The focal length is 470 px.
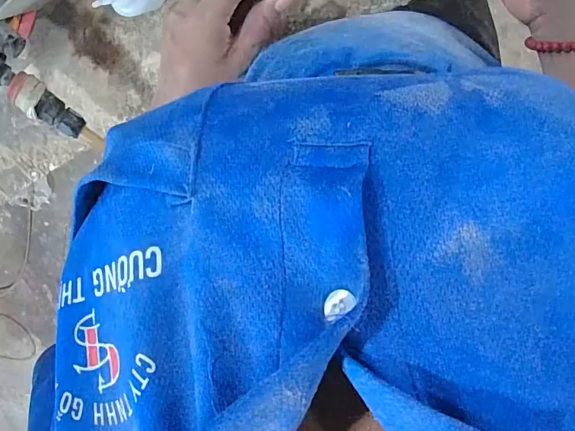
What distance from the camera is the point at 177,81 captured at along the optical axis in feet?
1.09

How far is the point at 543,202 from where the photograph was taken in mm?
140

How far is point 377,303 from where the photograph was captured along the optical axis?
5.67 inches

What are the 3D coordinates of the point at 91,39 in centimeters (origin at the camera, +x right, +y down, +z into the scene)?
(-18.3, -15.5, 37.4)

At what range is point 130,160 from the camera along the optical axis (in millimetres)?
182

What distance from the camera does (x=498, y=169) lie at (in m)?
0.15

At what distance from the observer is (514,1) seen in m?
0.29

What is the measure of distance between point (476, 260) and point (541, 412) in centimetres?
5.5

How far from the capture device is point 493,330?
13.4 centimetres

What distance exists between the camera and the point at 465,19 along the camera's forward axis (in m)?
0.45

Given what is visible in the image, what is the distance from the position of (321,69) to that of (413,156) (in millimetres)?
136

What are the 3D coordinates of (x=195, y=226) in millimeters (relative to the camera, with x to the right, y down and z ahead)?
(-33, 4, 164)

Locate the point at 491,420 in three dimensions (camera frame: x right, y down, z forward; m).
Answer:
(0.061, 0.064, 0.124)

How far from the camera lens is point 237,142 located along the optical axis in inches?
6.80
